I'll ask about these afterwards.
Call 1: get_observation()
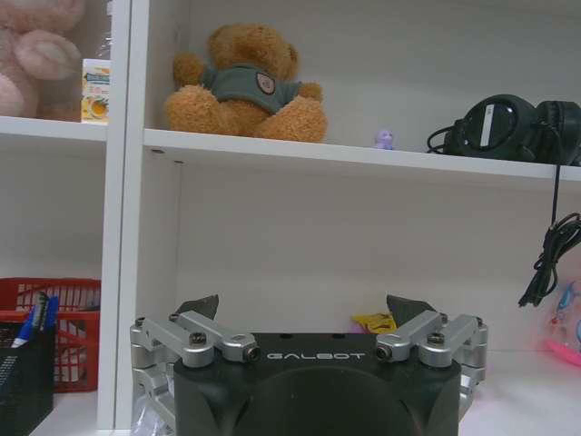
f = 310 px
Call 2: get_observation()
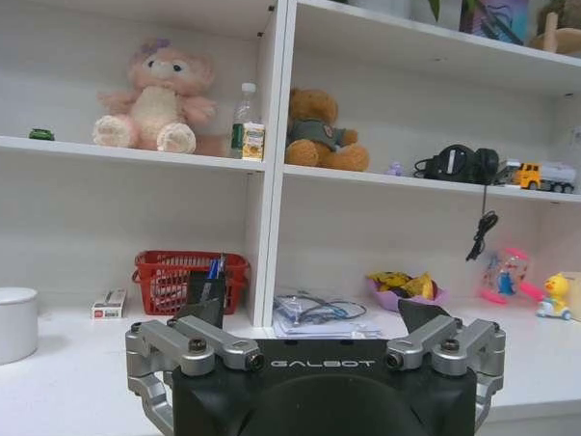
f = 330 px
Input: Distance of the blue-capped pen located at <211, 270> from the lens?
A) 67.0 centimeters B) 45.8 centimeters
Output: A
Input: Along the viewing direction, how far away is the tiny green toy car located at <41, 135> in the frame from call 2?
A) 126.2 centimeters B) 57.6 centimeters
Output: B
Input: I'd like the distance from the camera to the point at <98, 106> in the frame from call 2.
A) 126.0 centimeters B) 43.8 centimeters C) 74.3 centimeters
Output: C
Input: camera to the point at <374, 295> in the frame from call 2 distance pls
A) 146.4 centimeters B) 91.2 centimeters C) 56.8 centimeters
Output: B
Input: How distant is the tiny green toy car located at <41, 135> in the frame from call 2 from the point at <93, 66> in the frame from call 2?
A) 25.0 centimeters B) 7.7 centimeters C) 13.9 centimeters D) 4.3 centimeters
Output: A
